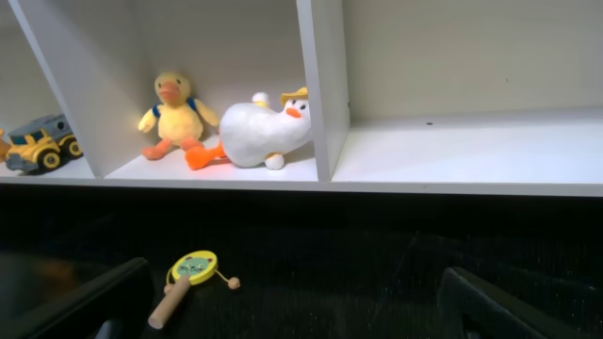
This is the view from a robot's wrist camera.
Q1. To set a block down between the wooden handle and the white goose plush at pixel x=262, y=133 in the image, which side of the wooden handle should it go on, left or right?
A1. Right

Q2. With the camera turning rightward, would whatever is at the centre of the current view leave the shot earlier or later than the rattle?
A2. Later

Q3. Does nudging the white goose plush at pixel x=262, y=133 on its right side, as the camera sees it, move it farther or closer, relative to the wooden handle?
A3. Closer

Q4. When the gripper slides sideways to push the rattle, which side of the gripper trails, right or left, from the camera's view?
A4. Right

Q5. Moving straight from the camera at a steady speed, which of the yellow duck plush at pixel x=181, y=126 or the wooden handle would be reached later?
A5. The yellow duck plush

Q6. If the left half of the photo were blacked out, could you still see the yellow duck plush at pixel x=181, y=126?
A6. No

